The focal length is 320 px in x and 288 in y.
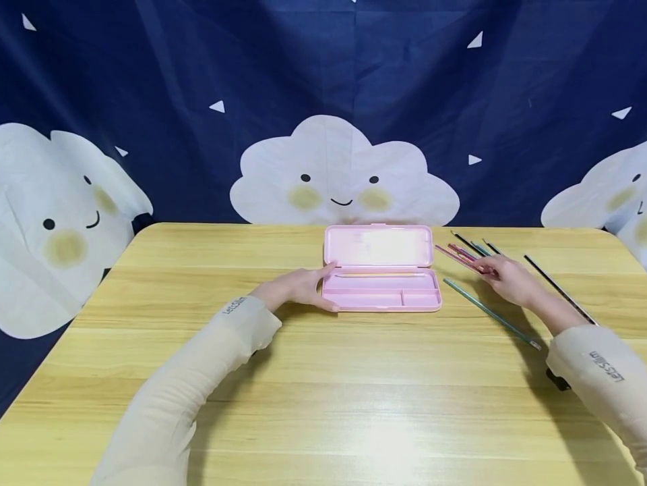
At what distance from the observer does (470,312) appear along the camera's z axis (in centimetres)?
50.1

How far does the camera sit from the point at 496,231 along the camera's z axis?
63.2cm

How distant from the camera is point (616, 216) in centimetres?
61.3

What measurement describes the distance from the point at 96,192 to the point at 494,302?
0.74 metres

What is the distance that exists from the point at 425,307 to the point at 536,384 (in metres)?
0.19

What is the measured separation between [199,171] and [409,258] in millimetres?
426

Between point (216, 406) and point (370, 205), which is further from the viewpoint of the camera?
point (370, 205)

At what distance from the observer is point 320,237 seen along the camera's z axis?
660 millimetres

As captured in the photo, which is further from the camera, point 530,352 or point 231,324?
point 530,352

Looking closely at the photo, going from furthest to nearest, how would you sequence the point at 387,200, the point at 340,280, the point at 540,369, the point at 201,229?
1. the point at 201,229
2. the point at 387,200
3. the point at 340,280
4. the point at 540,369

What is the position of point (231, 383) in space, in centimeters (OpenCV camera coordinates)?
(-12.8, 21.8, 45.7)

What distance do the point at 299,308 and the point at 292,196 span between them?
0.24 meters

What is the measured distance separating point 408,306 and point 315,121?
0.37m

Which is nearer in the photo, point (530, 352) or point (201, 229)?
point (530, 352)

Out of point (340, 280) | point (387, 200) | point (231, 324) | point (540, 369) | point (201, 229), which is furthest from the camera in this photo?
point (201, 229)

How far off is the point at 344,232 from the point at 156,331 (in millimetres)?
359

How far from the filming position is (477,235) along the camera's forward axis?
628 millimetres

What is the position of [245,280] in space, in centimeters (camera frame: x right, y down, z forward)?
(-14.4, 7.7, 60.4)

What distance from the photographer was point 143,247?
0.66 metres

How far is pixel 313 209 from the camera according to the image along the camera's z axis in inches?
25.76

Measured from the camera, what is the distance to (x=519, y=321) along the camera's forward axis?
481 mm

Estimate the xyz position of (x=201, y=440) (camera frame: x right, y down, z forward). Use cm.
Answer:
(-15.0, 27.2, 40.7)

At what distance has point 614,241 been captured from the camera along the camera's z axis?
1.902 feet
